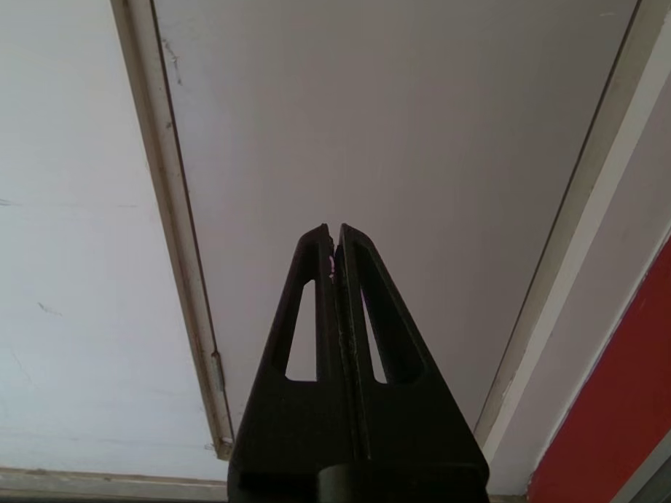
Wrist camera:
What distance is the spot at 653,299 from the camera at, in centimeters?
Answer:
~66.9 cm
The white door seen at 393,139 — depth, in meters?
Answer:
~0.607 m
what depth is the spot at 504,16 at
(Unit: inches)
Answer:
~20.6 in
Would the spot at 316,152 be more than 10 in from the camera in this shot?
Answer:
yes
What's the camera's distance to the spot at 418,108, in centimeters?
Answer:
~58.3 cm
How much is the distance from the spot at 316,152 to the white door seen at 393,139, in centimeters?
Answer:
~9.8 cm
